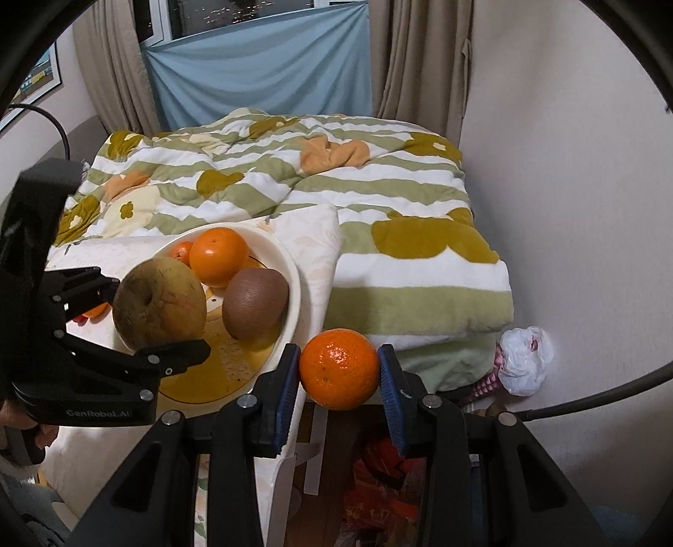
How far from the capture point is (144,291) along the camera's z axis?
0.428 ft

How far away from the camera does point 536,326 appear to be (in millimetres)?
481

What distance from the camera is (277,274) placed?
0.660 feet

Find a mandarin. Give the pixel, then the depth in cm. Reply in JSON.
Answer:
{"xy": [338, 367], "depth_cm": 10.1}

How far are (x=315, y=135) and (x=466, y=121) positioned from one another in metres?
0.674

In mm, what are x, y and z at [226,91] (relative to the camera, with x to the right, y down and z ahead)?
(-628, -1120, 1058)

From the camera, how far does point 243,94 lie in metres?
1.086

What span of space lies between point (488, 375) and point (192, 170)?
41.80 inches

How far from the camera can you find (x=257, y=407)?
0.236 ft

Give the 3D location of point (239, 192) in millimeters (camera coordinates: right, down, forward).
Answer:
(-231, -226, 552)

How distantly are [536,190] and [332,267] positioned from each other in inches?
23.85

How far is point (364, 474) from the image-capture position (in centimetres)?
55.0

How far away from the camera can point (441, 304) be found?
362mm

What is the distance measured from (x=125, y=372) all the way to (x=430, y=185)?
0.710 meters

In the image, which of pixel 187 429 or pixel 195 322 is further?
pixel 195 322

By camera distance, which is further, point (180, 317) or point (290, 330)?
point (290, 330)

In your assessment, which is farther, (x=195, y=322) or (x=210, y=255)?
(x=210, y=255)

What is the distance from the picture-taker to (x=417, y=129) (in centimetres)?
89.6
